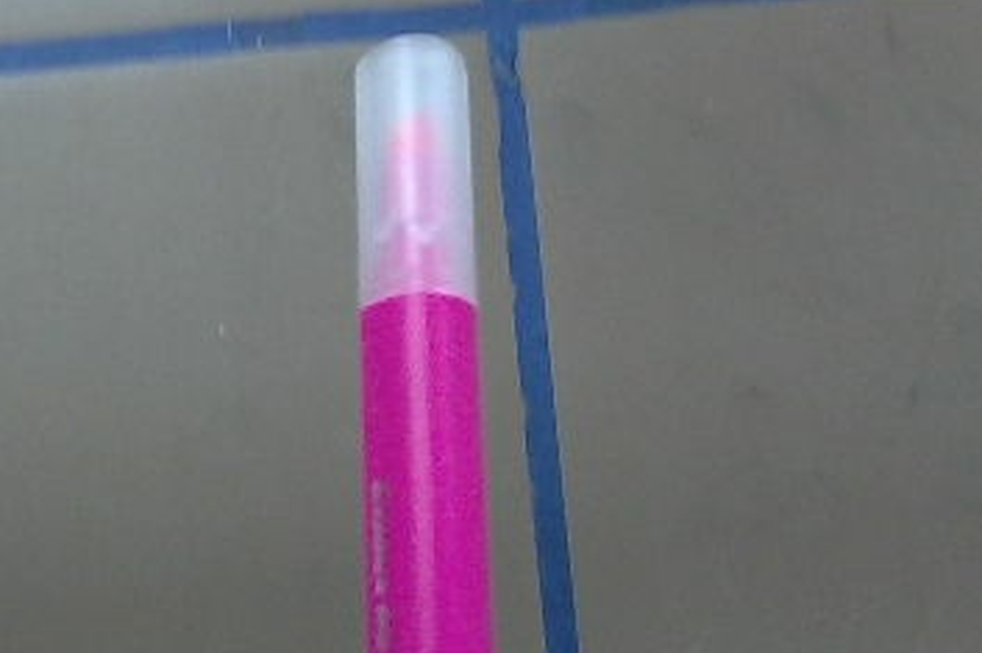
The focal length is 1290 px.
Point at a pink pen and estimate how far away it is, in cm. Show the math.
Position in the image: (429, 612)
Endpoints: (366, 525), (485, 520)
Span in pixels = √((485 − 366)² + (525 − 520)²) = 119 px
Physical span ≈ 1.5 cm
Distance from the camera = focal length × physical span / span in pixels = 1290 × 1.5 / 119 = 16.3 cm
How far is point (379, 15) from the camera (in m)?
0.408
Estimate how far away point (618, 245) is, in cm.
40.1
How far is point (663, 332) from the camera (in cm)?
39.9
